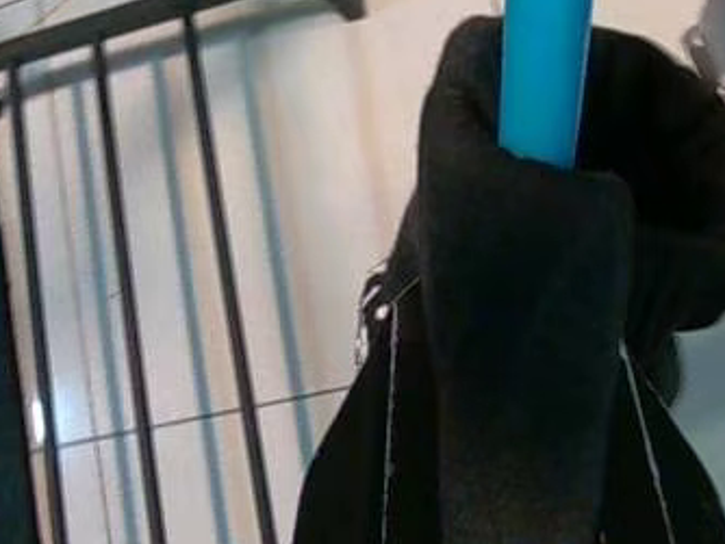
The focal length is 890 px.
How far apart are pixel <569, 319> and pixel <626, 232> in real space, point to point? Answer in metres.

Measured in 3D, the distance from pixel <569, 319> to pixel <626, 232> is 0.009 m.

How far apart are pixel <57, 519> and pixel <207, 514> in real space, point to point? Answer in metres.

Measured in 3D, the distance from pixel <57, 519> to pixel <207, 514> is 0.175 m.

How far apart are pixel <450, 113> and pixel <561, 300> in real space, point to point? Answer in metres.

Measured in 3D, the distance from pixel <450, 113> to pixel <561, 300> is 0.022 m.

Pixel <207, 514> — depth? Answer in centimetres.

In this image, the depth of pixel <207, 514> is roughly 91.4 cm.

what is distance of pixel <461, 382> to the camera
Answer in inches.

The distance between the lens and pixel <461, 382> is 2.8 in.

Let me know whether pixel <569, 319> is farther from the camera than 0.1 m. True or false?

False.

